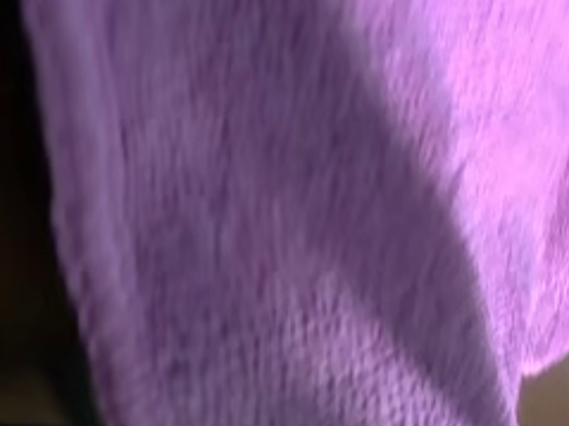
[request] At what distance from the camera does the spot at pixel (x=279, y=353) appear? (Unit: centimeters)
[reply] roughly 7.7 centimeters
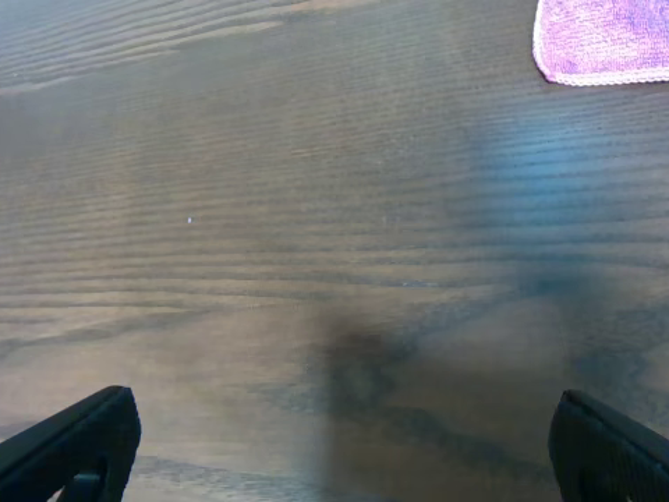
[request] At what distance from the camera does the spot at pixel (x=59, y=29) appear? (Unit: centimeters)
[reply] roughly 35.1 centimeters
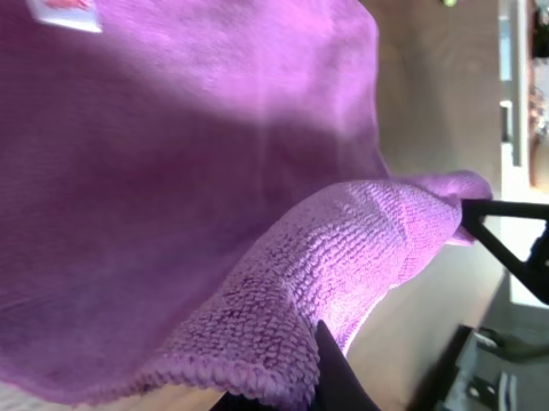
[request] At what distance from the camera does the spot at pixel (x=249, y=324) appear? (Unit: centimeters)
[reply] roughly 7.7 centimeters
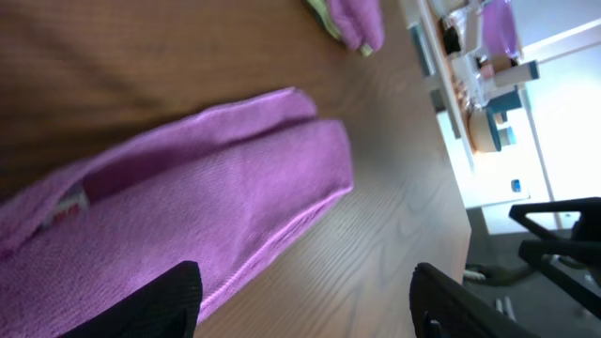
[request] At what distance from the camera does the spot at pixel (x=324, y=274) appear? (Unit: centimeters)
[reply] roughly 29.8 centimeters
